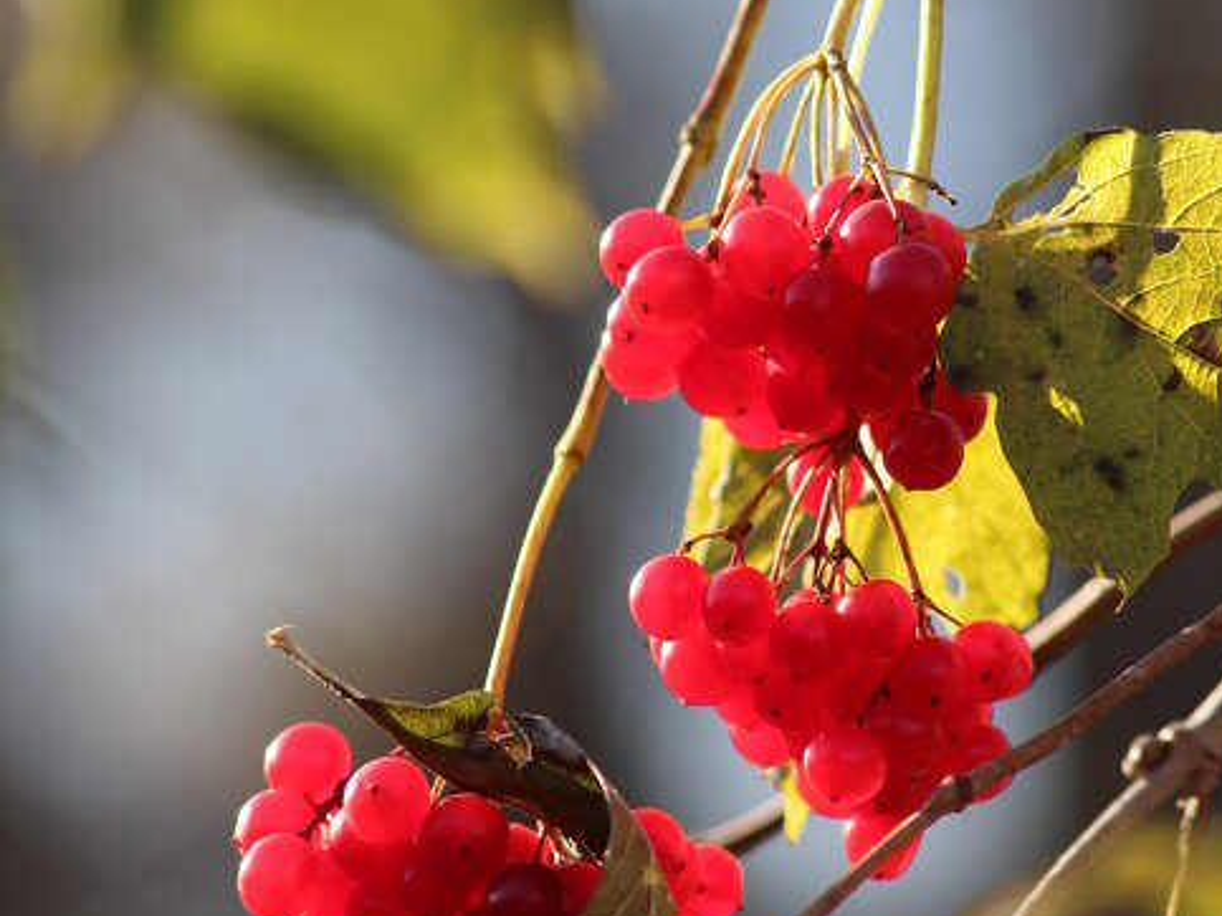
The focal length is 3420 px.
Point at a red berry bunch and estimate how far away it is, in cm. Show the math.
Location: (841, 426)
Edge pixels: (760, 173), (881, 871)
Apparent size = √((881 − 760)² + (871 − 173)²) = 708 px
True size ≈ 7.4 cm
Depth = focal length × true size ÷ apparent size = 3420 × 7.4 ÷ 708 = 35.7 cm
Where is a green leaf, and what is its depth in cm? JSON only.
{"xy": [588, 816], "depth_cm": 34.9}
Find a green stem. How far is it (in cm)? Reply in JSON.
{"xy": [927, 31], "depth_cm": 37.2}
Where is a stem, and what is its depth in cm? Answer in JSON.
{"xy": [595, 375], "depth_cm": 36.5}
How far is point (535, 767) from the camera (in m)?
0.348
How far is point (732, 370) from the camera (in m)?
0.357
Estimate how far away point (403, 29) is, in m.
0.213
